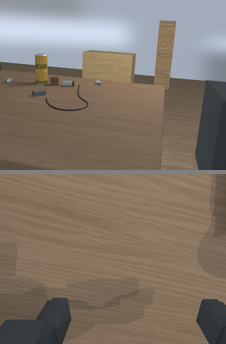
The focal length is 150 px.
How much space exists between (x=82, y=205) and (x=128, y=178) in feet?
0.126

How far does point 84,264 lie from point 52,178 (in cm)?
7.1

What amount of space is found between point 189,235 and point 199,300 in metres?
0.071

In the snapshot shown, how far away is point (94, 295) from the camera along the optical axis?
0.154m

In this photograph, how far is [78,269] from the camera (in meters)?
0.142

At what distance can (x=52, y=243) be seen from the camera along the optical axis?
131 millimetres

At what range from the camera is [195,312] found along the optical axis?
6.33 inches

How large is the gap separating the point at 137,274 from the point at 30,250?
96 mm

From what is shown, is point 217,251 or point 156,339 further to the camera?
point 156,339

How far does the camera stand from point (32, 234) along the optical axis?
0.128m

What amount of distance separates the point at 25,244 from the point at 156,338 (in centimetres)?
16.9

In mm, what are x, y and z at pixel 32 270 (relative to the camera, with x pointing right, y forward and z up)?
(-74, 144, -11)

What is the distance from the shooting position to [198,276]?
0.142 m

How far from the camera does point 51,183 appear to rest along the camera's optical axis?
0.365 ft

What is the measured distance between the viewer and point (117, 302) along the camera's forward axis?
0.158 meters

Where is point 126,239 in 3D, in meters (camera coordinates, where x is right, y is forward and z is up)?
(0.011, 0.128, 0.016)

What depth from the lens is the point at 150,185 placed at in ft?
0.361

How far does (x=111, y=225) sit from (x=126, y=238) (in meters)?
0.016

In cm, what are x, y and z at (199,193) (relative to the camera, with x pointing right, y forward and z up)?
(6.3, 11.1, 4.7)
